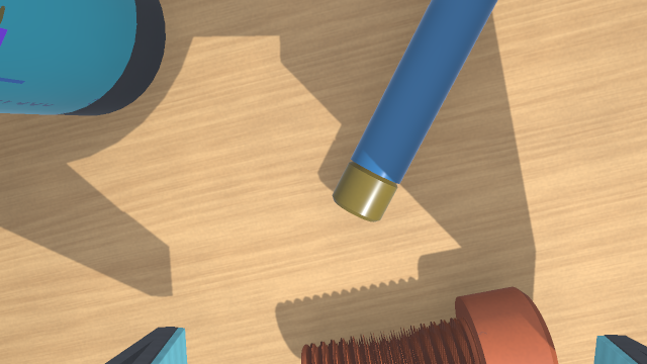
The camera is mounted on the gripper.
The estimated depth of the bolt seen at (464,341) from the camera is 93 mm.
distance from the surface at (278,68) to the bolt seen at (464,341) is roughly 80 mm
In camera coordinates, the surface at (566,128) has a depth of 102 mm.
